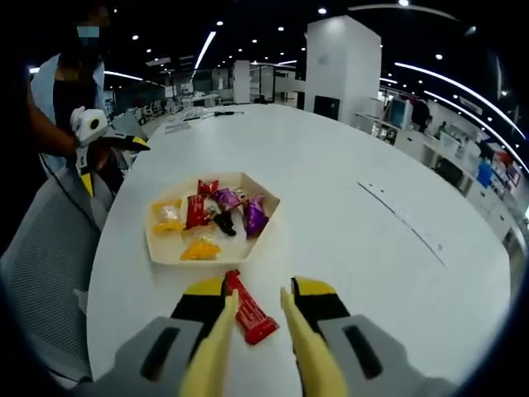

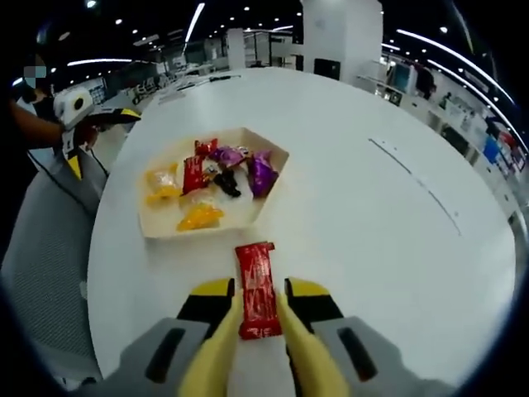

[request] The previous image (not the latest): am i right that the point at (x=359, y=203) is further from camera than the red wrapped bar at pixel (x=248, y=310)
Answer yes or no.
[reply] Yes.
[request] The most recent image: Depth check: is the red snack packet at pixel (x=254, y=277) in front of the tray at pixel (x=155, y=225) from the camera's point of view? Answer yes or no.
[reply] Yes.
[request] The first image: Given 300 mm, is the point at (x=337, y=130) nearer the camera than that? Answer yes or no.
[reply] No.
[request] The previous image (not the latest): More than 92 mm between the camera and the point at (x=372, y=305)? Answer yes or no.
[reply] Yes.
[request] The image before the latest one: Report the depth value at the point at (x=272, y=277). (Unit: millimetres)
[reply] 196 mm.
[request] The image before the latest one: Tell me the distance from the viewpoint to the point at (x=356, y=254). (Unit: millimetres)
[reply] 218 mm.
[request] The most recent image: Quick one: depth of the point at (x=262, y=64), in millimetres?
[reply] 4699 mm.
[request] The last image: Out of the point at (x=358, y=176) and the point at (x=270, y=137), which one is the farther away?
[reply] The point at (x=270, y=137).
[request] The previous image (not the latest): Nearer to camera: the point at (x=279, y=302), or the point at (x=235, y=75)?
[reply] The point at (x=279, y=302).
